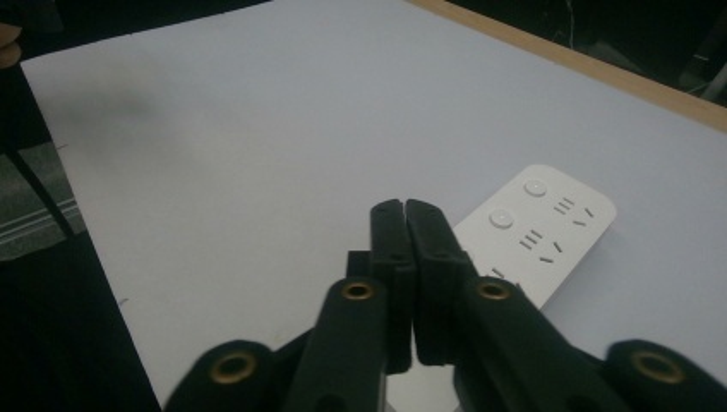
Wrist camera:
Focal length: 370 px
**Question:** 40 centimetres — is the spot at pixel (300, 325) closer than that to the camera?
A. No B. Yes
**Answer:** B

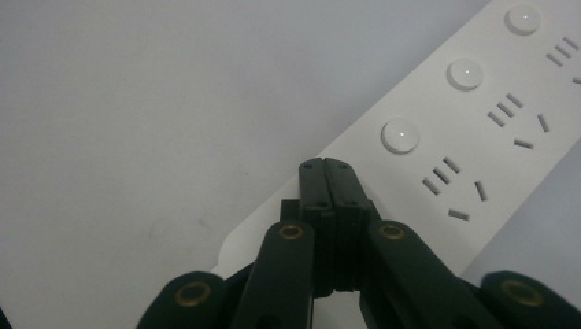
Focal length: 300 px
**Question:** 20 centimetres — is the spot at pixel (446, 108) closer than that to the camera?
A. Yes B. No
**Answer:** A

